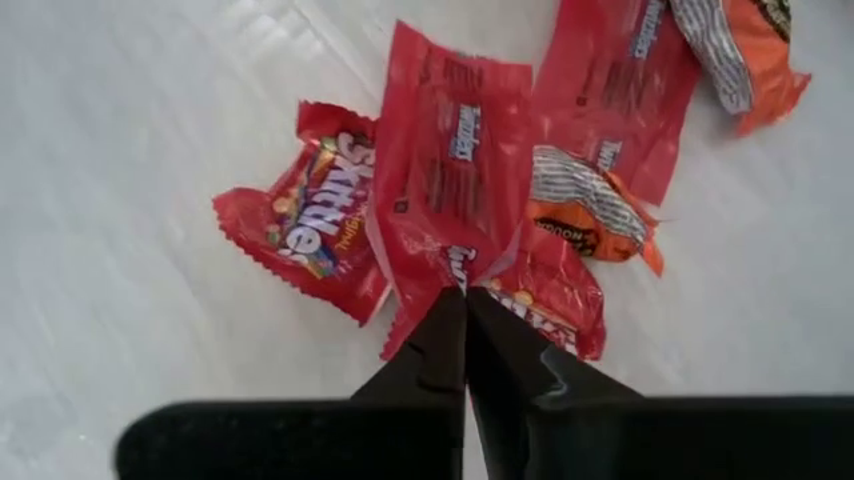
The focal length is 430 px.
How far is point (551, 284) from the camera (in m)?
0.140
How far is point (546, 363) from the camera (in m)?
0.069
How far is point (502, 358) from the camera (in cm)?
7.4
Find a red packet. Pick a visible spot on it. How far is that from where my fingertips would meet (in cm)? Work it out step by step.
Where the fingertips would meet: at (466, 313), depth ≈ 10.9 cm
Red packet: at (451, 174), depth ≈ 11.0 cm
Forward = object depth − fingertip depth = 11.0 − 10.9 = 0.1 cm
Right of the fingertips ≈ -0.4 cm
Down from the fingertips ≈ -3.5 cm
Distance = √(forward² + right² + down²) = √(0.1² + (-0.4)² + (-3.5)²) = 3.5 cm
